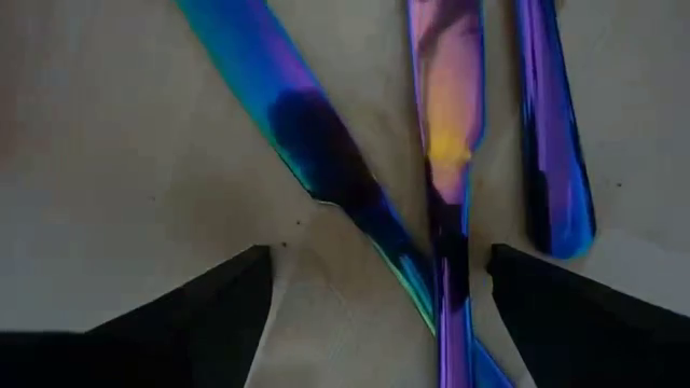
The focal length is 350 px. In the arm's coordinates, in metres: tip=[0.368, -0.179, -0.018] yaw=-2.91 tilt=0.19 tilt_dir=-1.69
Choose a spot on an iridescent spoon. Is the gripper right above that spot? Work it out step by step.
Iridescent spoon: at (562, 224)
Spot straight below the gripper: (379, 258)
Gap right in the image ≈ 0.043 m
Gap up in the image ≈ 0.016 m
Image right, in the arm's axes = (cos(yaw), sin(yaw)) = (cos(-2.91), sin(-2.91)) = (-0.973, -0.230)
Image up, in the arm's axes = (-sin(yaw), cos(yaw)) = (0.230, -0.973)
Move = gap right * image right + gap up * image up = 0.043 * (-0.973, -0.230) + 0.016 * (0.230, -0.973) = (-0.038, -0.025) m
Goal = tip + move = (0.368, -0.179) + (-0.038, -0.025) = (0.330, -0.204) m
Length of the move = sqrt((-0.038)^2 + (-0.025)^2) = 0.045 m
Lined up (within 0.02 m)? 0.045 >= 0.02, so no
